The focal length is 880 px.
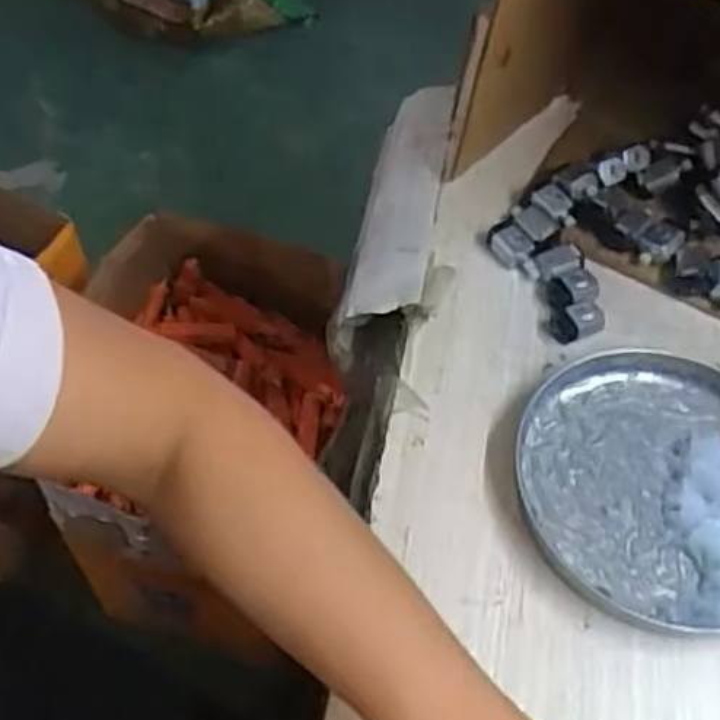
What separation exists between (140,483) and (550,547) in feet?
0.67

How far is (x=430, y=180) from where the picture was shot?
558 millimetres

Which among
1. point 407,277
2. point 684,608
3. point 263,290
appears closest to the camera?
point 684,608

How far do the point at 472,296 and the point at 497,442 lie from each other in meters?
0.09

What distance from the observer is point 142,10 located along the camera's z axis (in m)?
1.71

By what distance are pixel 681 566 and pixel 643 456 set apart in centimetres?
6.0

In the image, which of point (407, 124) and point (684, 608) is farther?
point (407, 124)

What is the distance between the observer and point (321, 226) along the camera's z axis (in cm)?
167.0

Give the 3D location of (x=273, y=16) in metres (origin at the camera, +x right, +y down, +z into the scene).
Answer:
(-0.177, -0.700, 1.758)

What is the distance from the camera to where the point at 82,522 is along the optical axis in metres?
0.77

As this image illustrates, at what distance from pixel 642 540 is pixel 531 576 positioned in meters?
0.06

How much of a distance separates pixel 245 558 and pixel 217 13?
160.2 centimetres

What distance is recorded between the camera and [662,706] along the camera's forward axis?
0.40 metres

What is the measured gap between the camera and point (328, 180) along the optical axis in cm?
162.9

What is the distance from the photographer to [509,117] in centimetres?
57.2

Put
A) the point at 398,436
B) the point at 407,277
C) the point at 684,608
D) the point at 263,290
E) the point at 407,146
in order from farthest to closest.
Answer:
the point at 263,290, the point at 407,146, the point at 407,277, the point at 398,436, the point at 684,608

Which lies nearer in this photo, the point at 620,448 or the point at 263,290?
the point at 620,448

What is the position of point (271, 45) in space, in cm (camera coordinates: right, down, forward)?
(-17.3, -61.5, 168.9)

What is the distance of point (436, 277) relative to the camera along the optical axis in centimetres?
50.9

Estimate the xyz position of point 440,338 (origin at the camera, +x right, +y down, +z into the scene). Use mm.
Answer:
(45, -12, 491)

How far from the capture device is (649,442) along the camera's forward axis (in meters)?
0.47

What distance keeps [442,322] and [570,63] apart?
0.21 m

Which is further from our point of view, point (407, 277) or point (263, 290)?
point (263, 290)
